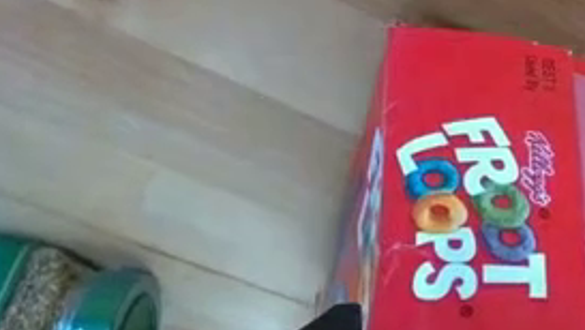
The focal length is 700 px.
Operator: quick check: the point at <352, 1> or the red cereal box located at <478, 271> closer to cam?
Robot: The red cereal box located at <478, 271>.
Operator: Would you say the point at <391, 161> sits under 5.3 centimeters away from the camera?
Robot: No.
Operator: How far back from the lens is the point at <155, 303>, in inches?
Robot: 9.5 inches.
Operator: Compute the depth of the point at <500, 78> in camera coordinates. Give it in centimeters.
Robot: 10.1 centimeters.
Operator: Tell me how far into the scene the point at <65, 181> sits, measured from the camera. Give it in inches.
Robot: 8.1 inches.
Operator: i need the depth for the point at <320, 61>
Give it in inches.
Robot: 5.5 inches.
